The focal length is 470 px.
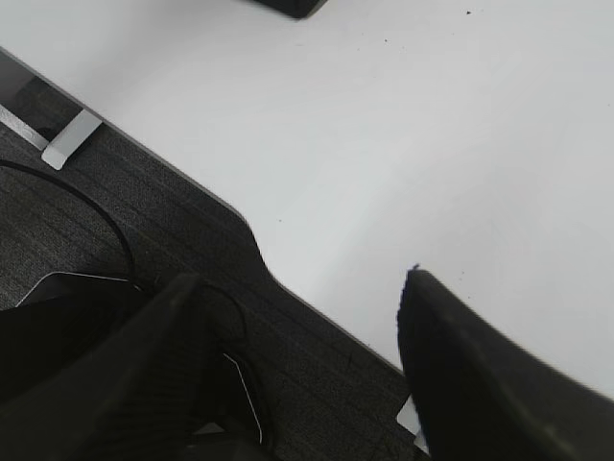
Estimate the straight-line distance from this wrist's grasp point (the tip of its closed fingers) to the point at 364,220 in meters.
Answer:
0.207

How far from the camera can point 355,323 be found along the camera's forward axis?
30.2 cm

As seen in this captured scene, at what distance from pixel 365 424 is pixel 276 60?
2.696ft

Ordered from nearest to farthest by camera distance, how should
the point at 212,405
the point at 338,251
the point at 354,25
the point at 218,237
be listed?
1. the point at 338,251
2. the point at 354,25
3. the point at 212,405
4. the point at 218,237

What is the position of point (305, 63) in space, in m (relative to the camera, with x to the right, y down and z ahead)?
(-0.003, -0.115, 0.362)

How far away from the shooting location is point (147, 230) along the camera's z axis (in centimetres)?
109.4

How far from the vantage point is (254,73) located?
361 mm

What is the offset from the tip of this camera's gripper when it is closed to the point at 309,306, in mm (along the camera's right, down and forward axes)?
(1, 37, 192)

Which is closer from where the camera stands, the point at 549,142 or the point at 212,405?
the point at 549,142

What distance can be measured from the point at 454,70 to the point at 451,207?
0.110 metres

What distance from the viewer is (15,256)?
1.089 meters

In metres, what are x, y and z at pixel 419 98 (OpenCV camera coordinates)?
(0.082, -0.085, 0.351)

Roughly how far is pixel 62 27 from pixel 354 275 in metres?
0.303

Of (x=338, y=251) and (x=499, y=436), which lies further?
(x=338, y=251)

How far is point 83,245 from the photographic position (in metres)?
1.092

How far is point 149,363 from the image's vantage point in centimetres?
8.1

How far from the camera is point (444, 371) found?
9.1 cm

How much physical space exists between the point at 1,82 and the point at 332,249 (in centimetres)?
117.3

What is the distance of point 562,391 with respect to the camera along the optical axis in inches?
2.77

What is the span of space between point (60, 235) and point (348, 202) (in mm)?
983

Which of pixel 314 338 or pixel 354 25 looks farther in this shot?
pixel 314 338

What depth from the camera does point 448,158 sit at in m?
0.335

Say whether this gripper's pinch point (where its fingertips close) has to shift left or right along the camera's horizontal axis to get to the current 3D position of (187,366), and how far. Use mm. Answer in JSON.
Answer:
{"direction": "left", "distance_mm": 25}

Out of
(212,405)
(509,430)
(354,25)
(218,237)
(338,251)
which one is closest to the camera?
(509,430)

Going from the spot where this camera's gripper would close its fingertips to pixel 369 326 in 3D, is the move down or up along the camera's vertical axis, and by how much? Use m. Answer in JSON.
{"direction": "down", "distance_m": 0.047}

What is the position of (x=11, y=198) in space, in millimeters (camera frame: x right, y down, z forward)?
(-709, -35, 1132)

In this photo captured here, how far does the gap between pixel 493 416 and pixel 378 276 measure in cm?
24.3
